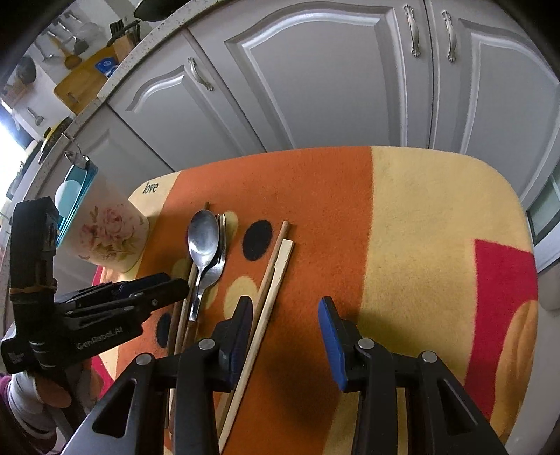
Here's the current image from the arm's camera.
The distance between the camera and the point at [131, 262] comes out to 235mm.
The z-distance from the camera to the point at [415, 168] is 150mm.
Measured point to point, the point at [415, 168] and the point at [307, 179] are 99mm apart.
From the viewpoint of this photo, the point at [307, 179] is 186mm away.
The point at [326, 365] and the point at [178, 156] are 807mm apart.
Looking through the camera, the point at [319, 181] is about 180mm away.
From the viewpoint of this photo, the point at [326, 365] is 119mm away.
Between the point at [160, 113] and the point at [319, 181], the distance is 608mm.
